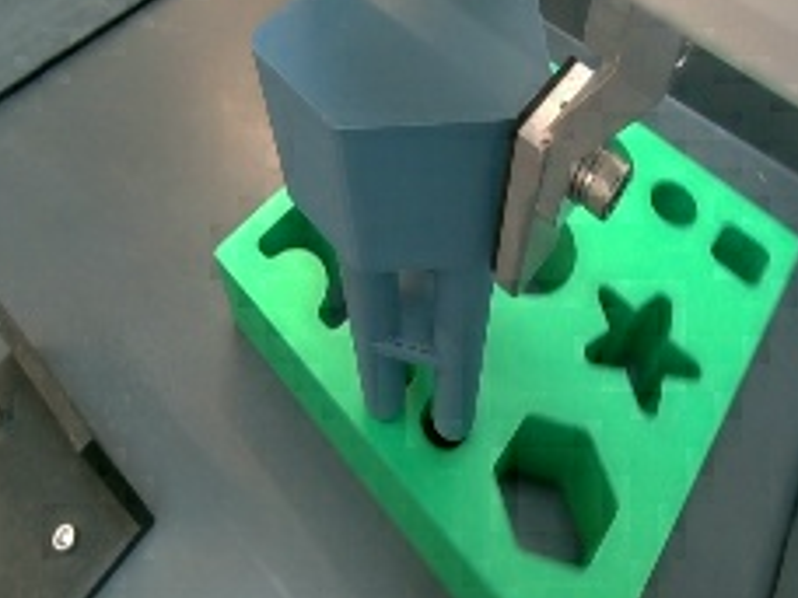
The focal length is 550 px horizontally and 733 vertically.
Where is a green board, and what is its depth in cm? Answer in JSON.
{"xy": [607, 389], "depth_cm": 25.2}
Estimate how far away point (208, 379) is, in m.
0.305
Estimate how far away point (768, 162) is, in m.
0.392
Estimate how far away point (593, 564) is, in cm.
21.7
